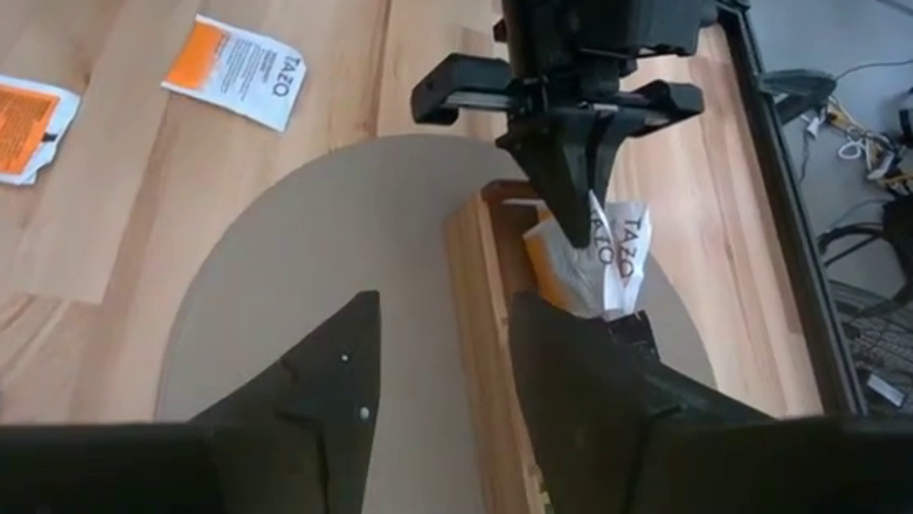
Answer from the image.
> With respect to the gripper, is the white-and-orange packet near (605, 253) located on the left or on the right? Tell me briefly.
From what I can see, right.
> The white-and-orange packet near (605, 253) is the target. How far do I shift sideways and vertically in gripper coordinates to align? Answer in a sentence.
It's 10.2 centimetres right and 6.6 centimetres down in the gripper's frame.
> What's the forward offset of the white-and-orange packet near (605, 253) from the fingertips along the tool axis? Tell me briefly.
Around 17.9 centimetres to go.
